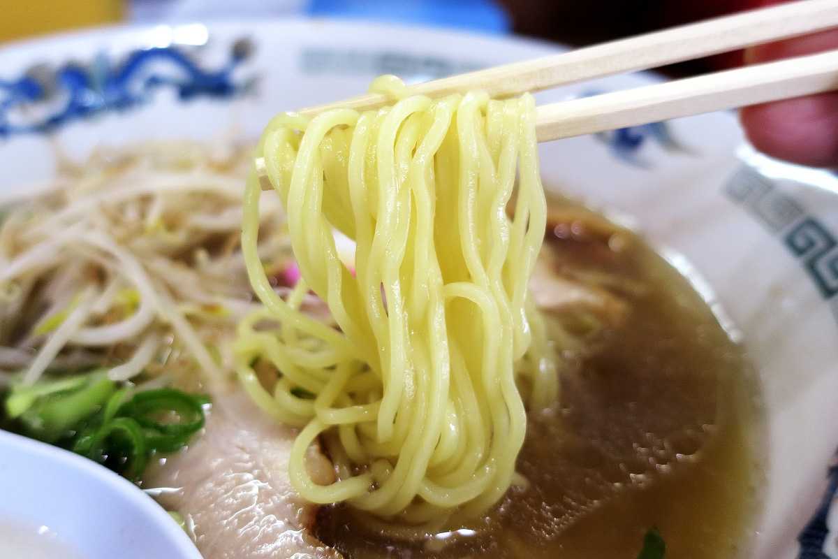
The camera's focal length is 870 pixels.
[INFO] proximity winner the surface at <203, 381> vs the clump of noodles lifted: The clump of noodles lifted.
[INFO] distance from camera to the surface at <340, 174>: 185 millimetres.
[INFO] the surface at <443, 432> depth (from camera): 192 millimetres.
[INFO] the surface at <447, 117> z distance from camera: 179 millimetres.
